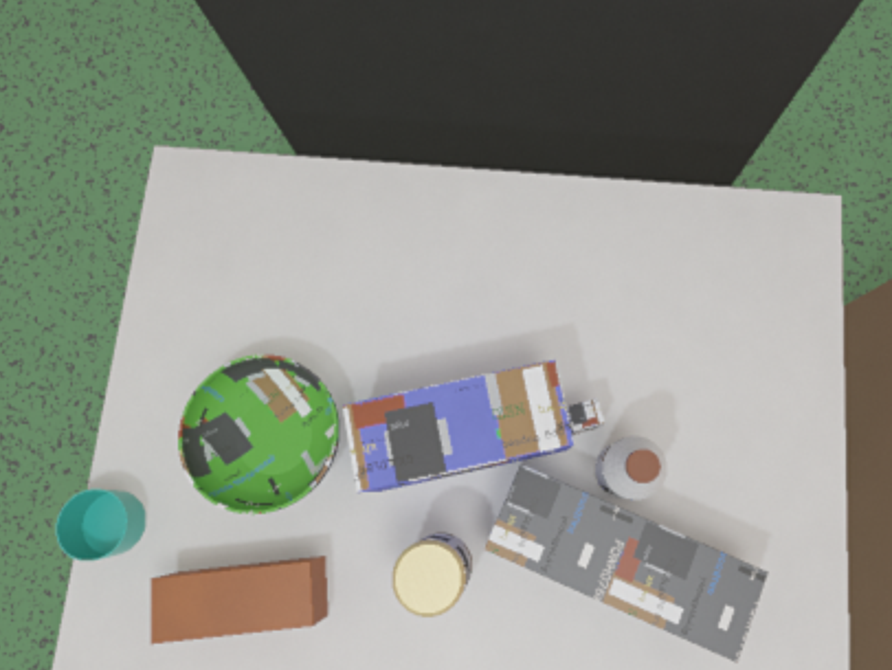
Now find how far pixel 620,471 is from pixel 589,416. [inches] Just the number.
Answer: 3
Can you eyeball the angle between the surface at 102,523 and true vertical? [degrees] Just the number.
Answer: 90
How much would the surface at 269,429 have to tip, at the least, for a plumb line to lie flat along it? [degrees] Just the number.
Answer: 90
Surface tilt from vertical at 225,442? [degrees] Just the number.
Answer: 58
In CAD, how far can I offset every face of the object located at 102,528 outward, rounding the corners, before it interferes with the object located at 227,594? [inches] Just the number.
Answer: 2
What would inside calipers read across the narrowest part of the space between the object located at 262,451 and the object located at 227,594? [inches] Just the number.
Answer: 2
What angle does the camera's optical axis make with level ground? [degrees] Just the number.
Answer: 78
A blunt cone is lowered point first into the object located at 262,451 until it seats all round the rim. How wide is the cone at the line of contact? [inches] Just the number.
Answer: 6
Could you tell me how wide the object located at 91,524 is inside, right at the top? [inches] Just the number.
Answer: 3
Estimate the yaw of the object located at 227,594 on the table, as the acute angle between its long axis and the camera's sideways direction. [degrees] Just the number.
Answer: 5
